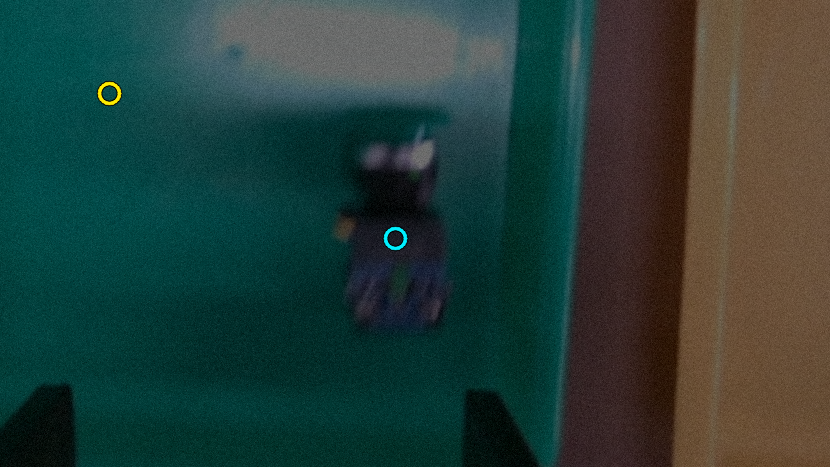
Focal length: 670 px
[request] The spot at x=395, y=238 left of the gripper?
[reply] No
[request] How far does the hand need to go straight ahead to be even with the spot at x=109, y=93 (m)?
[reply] 0.105 meters
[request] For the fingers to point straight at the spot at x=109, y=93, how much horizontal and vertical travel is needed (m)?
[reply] Left: 0.070 meters, then up: 0.076 meters
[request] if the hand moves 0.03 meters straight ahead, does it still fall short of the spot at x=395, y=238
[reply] Yes
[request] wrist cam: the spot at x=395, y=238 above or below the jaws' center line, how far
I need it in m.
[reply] Up: 0.026 meters
